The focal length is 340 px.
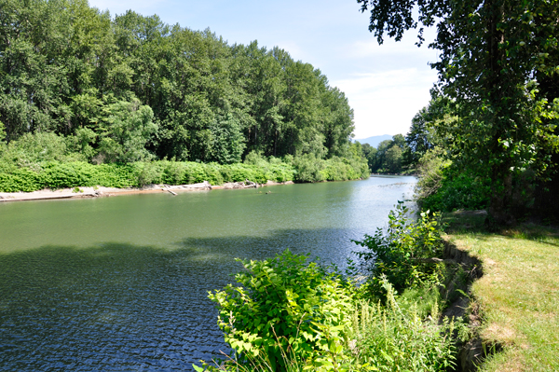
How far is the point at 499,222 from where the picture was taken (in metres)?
7.97

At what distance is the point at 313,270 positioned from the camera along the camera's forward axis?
14.9 feet

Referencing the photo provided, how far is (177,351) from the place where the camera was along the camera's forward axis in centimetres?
576

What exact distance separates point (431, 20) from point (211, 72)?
139 feet

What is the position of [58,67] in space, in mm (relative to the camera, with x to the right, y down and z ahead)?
(-23274, -12445, 35531)

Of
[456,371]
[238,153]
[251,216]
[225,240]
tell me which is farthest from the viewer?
[238,153]

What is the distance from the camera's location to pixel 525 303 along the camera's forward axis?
4258 millimetres

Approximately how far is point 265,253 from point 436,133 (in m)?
6.46

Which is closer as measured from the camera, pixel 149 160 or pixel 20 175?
pixel 20 175

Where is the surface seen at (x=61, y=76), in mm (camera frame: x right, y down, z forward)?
(-23425, -11687, 36219)

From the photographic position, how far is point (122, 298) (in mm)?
7961

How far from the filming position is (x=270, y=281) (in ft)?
12.3

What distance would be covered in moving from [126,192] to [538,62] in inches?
1349

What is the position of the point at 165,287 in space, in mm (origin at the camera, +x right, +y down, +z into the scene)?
(-2914, 2593, 8625)

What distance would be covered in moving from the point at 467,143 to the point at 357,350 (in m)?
5.94

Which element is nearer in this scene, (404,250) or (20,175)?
(404,250)

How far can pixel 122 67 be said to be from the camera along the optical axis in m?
38.6

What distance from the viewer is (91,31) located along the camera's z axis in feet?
129

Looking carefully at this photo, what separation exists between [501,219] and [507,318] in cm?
484

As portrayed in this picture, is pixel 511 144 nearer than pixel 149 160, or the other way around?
pixel 511 144

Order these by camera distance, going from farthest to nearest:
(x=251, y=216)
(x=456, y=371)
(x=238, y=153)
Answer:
(x=238, y=153) → (x=251, y=216) → (x=456, y=371)

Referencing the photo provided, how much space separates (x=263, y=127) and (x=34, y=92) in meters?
32.8

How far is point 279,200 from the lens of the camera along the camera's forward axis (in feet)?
90.7
